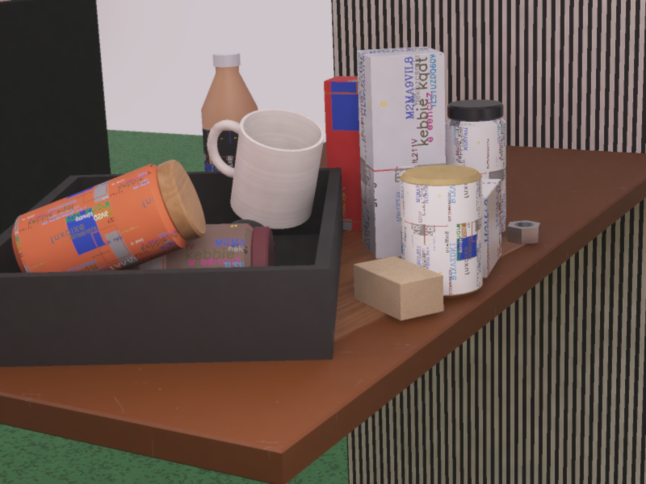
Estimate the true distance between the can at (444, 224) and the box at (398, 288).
Around 8.0 centimetres
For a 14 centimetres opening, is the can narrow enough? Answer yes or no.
Yes
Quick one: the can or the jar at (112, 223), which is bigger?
The jar
